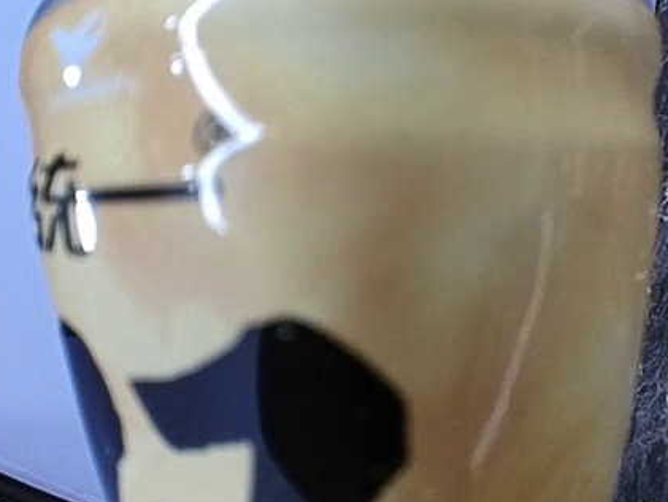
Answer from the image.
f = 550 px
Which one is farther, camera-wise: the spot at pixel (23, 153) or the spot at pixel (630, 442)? spot at pixel (23, 153)
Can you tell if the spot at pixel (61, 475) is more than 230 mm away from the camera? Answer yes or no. yes
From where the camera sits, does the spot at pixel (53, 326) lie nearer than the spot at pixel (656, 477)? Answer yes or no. no
